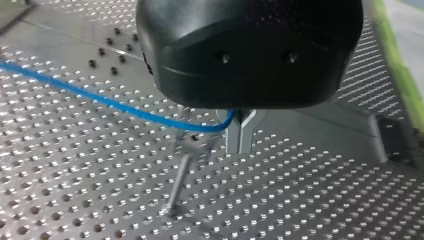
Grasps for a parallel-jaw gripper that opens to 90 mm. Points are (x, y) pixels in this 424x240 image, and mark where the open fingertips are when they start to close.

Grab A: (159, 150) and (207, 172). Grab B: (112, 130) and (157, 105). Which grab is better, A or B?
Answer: A

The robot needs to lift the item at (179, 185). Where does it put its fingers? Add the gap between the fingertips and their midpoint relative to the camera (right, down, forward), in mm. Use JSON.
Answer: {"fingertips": [[151, 158], [212, 175]], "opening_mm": 57, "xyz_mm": [-29, 36, 274]}

